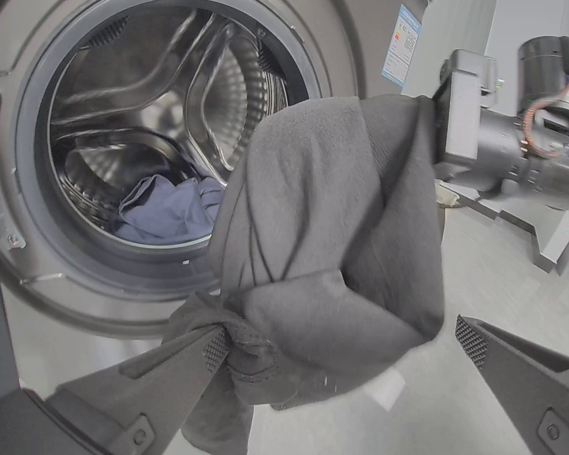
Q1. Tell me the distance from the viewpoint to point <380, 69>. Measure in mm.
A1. 252 mm

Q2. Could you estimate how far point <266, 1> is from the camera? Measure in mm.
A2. 158 mm

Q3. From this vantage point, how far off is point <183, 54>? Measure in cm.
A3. 36.0 cm

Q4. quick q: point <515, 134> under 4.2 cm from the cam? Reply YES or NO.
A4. NO

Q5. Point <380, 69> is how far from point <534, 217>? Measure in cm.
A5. 257.3 cm

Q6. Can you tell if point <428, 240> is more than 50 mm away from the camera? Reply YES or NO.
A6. YES

